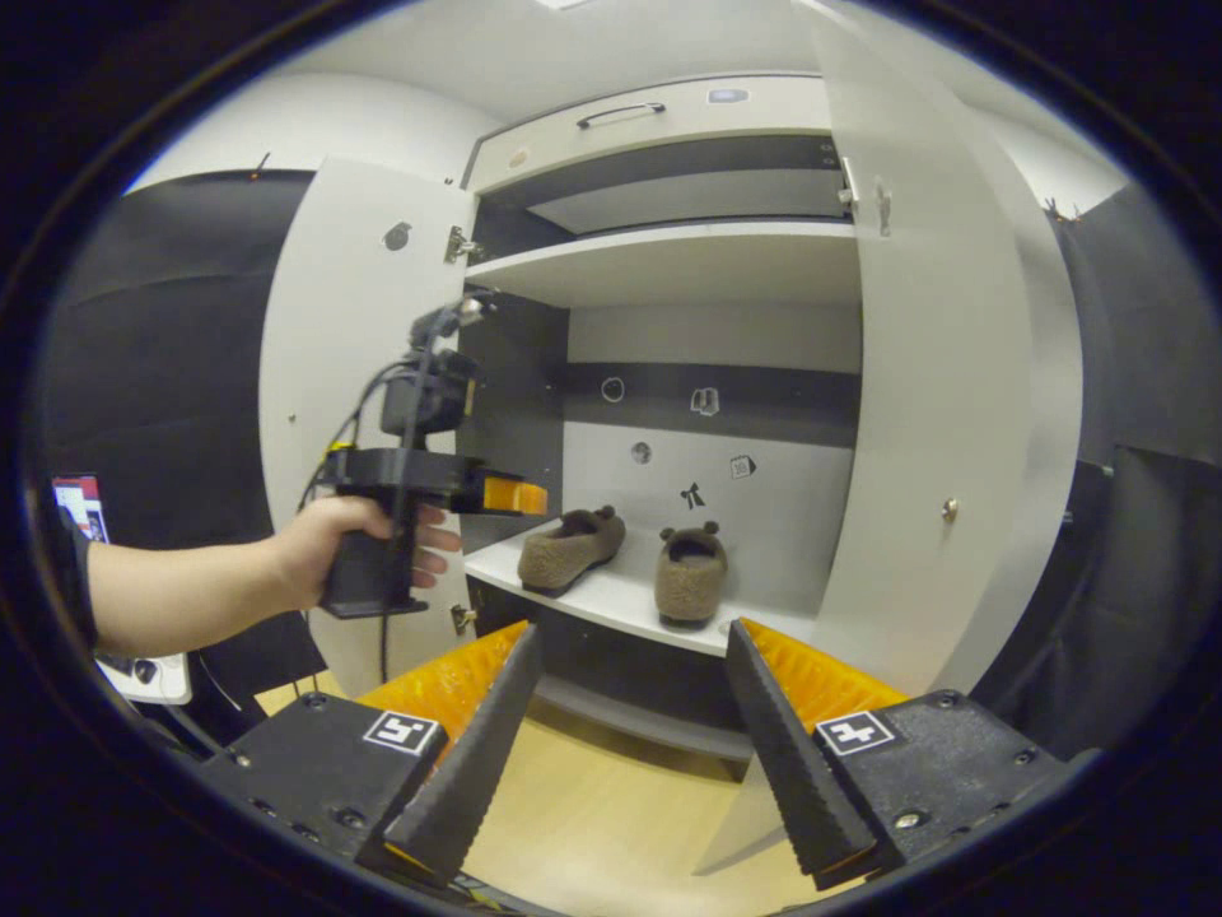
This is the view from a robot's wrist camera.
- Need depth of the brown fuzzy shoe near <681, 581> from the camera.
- about 39.1 centimeters
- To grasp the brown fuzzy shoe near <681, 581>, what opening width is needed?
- about 7.3 centimeters
